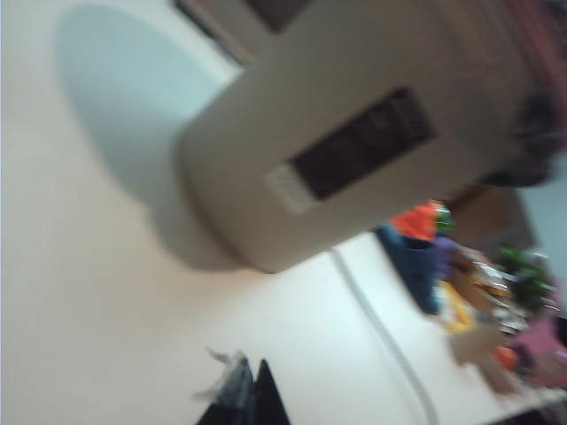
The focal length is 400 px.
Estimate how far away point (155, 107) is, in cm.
39.3
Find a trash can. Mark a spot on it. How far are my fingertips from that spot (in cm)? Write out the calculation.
Where the fingertips would meet: at (251, 374), depth ≈ 9.5 cm
Trash can: at (354, 133), depth ≈ 28.8 cm
Forward = object depth - fingertip depth = 28.8 - 9.5 = 19.3 cm
Right of the fingertips ≈ 5.5 cm
Down from the fingertips ≈ -9.6 cm
Straight-line distance = √(forward² + right² + down²) = √(19.3² + 5.5² + (-9.6)²) = 22.2 cm
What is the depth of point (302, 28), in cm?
29.4
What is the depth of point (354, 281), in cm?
60.3
